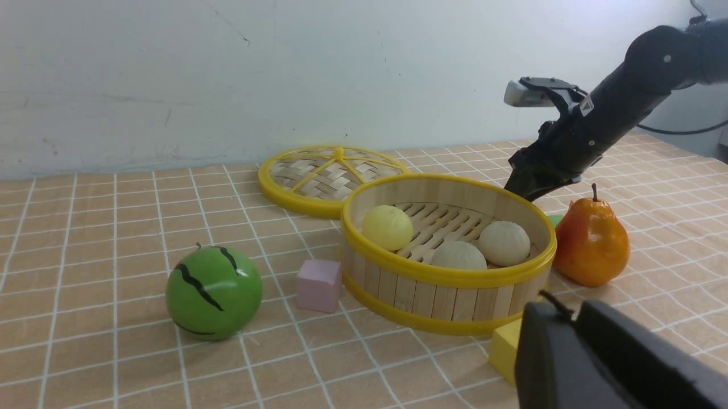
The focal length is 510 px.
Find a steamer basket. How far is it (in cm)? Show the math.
Location: (449, 276)
Endpoints: (345, 244), (551, 265)
Size in pixels = sqrt((551 - 345)^2 + (265 - 244)^2) = 207 px
True size ≈ 19.4 cm
Depth = focal length * true size / size in pixels = 510 * 19.4 / 207 = 47.8 cm
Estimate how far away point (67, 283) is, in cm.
49.0
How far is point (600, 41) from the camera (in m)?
0.970
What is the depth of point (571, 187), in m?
0.814
